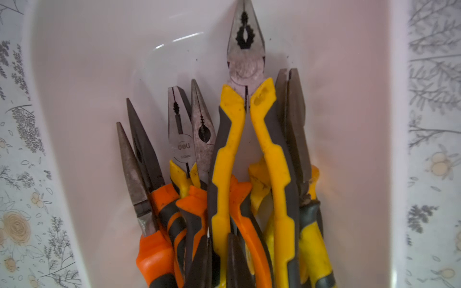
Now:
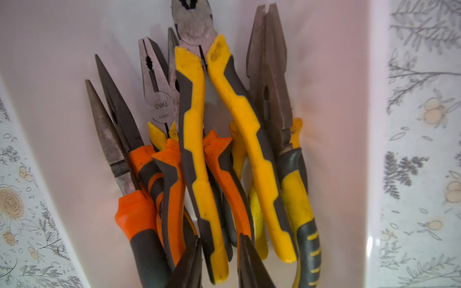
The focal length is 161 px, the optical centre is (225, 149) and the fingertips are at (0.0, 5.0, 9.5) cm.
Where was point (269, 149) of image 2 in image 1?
[296, 205]
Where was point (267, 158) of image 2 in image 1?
[290, 214]
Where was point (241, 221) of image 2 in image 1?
[261, 269]
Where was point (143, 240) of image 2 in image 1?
[162, 285]
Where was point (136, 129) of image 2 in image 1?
[158, 167]
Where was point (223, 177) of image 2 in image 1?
[244, 223]
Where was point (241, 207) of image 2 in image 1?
[261, 253]
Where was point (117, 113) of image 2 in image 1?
[142, 152]
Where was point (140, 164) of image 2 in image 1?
[162, 204]
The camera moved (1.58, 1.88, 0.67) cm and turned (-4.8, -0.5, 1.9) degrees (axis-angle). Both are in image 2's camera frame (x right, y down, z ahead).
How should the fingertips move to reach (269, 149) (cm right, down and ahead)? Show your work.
In image 1: (296, 205)
Lens distortion: small, but non-square pixels can throw off triangulation
Depth ~ 8.8 cm
Right of the camera = (x - centre x) * depth / focal length = (269 - 225) * 8.8 / 161 = 2.4 cm
Down from the camera = (y - centre y) * depth / focal length = (149 - 149) * 8.8 / 161 = 0.0 cm
Offset = (right, down, depth) - fingertips = (2.4, 0.0, 8.8) - (0.0, 5.0, 9.5) = (2.4, -5.0, -0.7) cm
Would the fingertips close on that exact spot? no
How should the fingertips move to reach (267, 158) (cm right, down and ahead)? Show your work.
In image 1: (290, 214)
Lens distortion: small, but non-square pixels can throw off triangulation
Depth ~ 8.7 cm
Right of the camera = (x - centre x) * depth / focal length = (267 - 225) * 8.7 / 161 = 2.3 cm
Down from the camera = (y - centre y) * depth / focal length = (158 - 149) * 8.7 / 161 = 0.5 cm
Offset = (right, down, depth) - fingertips = (2.3, 0.5, 8.7) - (0.0, 5.0, 9.5) = (2.3, -4.5, -0.8) cm
Would the fingertips close on that exact spot? no
